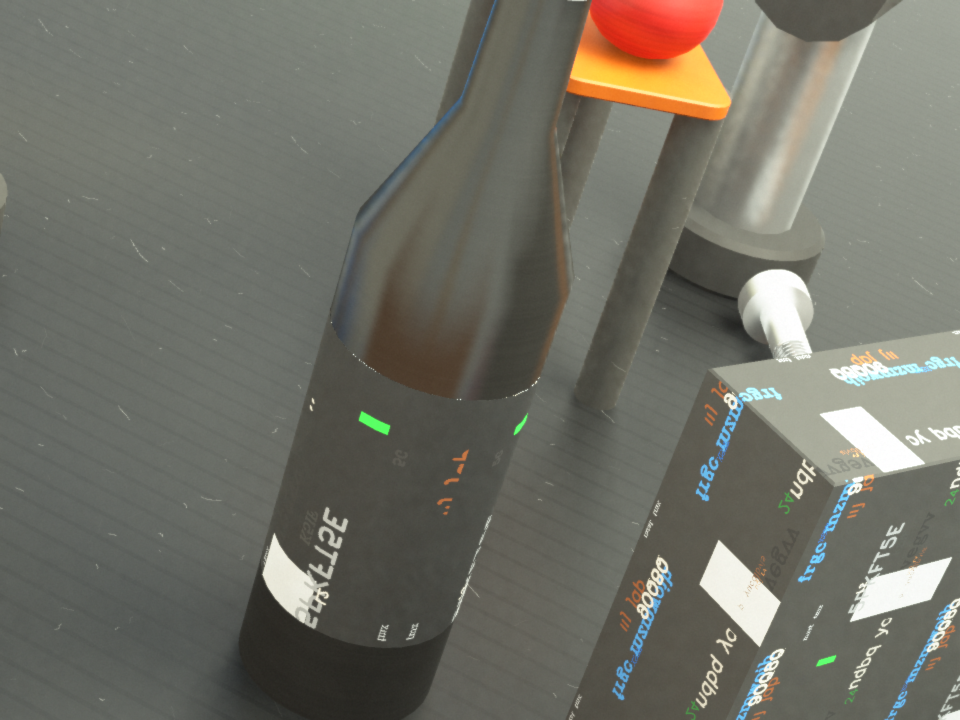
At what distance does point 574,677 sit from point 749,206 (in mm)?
380

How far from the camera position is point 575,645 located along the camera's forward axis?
799 mm

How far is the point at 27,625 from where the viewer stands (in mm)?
721

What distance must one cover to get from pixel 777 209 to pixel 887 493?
495 millimetres

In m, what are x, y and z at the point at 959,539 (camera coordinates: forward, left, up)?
(0.651, -0.159, -0.059)

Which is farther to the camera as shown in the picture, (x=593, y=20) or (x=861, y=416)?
(x=593, y=20)

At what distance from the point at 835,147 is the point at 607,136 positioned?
18.1 cm

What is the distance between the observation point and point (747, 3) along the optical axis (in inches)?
59.29

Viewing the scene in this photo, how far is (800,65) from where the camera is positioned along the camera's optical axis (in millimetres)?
1035

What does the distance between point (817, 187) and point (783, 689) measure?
2.152 feet

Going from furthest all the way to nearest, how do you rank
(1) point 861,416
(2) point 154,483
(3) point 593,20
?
(3) point 593,20 > (2) point 154,483 > (1) point 861,416

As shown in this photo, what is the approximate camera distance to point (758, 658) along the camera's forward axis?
0.621 meters

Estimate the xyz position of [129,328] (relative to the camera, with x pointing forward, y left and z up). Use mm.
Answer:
(901, 161, 14)

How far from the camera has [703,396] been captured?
625 millimetres

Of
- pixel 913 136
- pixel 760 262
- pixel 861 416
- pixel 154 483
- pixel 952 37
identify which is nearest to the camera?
pixel 861 416

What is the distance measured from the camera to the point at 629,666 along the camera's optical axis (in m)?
0.669

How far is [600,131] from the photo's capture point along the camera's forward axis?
1037 millimetres

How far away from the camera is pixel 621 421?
0.952 metres

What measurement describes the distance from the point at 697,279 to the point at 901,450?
478mm

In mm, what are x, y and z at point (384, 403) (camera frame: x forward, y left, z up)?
(649, 32, -14)

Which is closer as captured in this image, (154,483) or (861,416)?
(861,416)

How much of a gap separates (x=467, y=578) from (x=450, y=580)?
0.016 metres

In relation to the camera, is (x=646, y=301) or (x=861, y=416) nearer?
(x=861, y=416)
